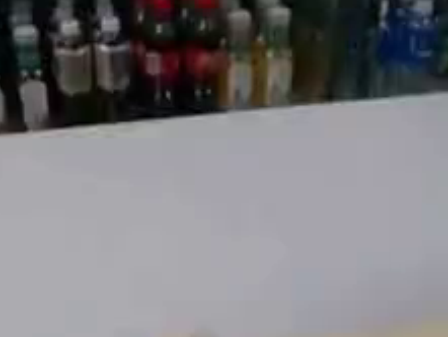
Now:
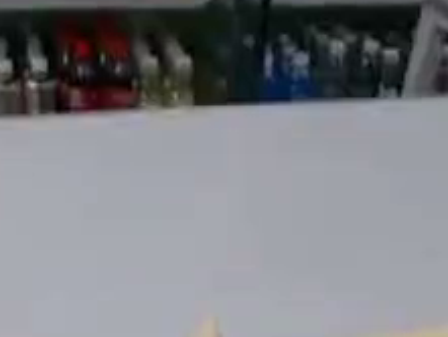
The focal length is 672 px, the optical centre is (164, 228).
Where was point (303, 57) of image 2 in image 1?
[424, 3]
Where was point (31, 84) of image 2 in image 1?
[102, 48]
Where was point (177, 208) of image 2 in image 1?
[322, 302]
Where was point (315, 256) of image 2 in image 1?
out of view
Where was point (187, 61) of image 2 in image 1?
[284, 13]
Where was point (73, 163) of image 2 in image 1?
[150, 211]
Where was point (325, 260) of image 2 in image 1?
out of view
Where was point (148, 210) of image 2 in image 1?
[275, 308]
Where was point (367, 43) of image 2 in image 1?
out of view
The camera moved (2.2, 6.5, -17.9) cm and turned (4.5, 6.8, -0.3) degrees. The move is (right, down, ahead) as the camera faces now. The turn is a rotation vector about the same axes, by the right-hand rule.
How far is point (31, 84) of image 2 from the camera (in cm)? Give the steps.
Match in image 1: (102, 48)
Lens distortion: small
Corrected for the turn = (102, 48) rotated by (-4.5, -6.8, 0.3) degrees = (23, 100)
Shift in y = 100 - 84 = 16 px
Pixels from centre = 100 - 228 = -128 px
Depth = (focal length * move down - pixels from centre * move ahead) / shift = (672 * 6.5 - (-128) * (-17.9)) / 16 = (4368 - 2291.2) / 16 = 2076.8 / 16 = 129.8 cm
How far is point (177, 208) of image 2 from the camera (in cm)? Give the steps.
Match in image 1: (322, 302)
Lens distortion: small
Corrected for the turn = (322, 302) rotated by (-4.5, -6.8, 0.3) degrees = (241, 355)
Shift in y = 355 - 208 = 147 px
Pixels from centre = 355 - 228 = 127 px
Depth = (focal length * move down - pixels from centre * move ahead) / shift = (672 * 6.5 - 127 * (-17.9)) / 147 = (4368 - (-2273.3)) / 147 = 6641.3 / 147 = 45.2 cm
